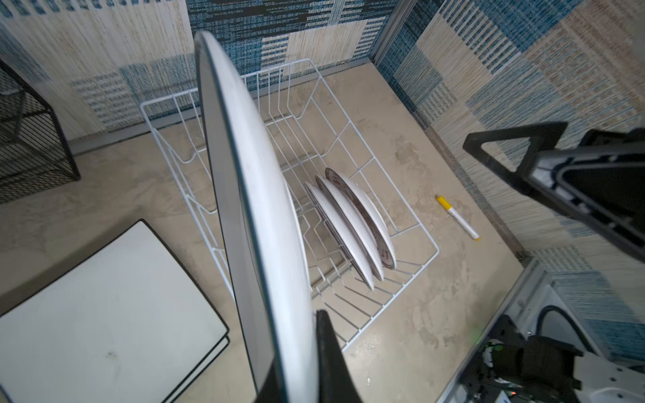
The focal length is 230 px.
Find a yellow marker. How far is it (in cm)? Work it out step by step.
Pixel: (444, 203)
Endpoints: (437, 196), (478, 239)
Apparent size = √((478 − 437)² + (239 − 196)²) = 59 px
Real size ≈ 14.6 cm
Depth = focal length × real size / apparent size = 230 × 14.6 / 59 = 56.9 cm
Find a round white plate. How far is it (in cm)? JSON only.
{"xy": [337, 197], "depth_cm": 31.6}
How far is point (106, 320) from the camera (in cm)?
31.4
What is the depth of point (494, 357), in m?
0.434
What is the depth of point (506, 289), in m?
0.561
